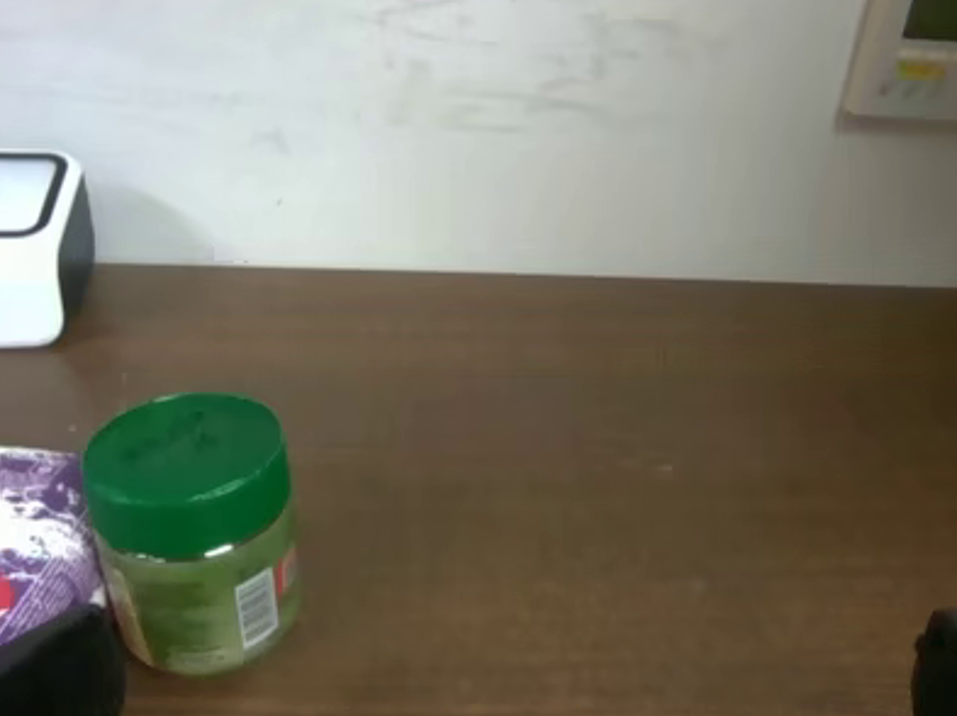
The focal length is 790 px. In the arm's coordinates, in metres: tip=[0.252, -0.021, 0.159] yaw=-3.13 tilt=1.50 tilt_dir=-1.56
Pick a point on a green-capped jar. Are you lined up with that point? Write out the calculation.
Green-capped jar: pixel (188, 459)
Where the gripper would land, going straight down: below the picture
Gap right in the picture: about -0.103 m
Gap up in the picture: about 0.150 m
Picture right, in the arm's axes = (cos(yaw), sin(yaw)) = (cos(-3.13), sin(-3.13)) = (-1.000, -0.012)
Picture up, in the arm's axes = (-sin(yaw), cos(yaw)) = (0.012, -1.000)
Move = gap right * picture right + gap up * picture up = -0.103 * (-1.000, -0.012) + 0.150 * (0.012, -1.000) = (0.105, -0.149) m
Target = tip + move = (0.252, -0.021) + (0.105, -0.149) = (0.357, -0.170) m
Length of the move = sqrt(0.105^2 + (-0.149)^2) = 0.182 m
Lined up (within 0.02 m)? 0.182 >= 0.02, so no
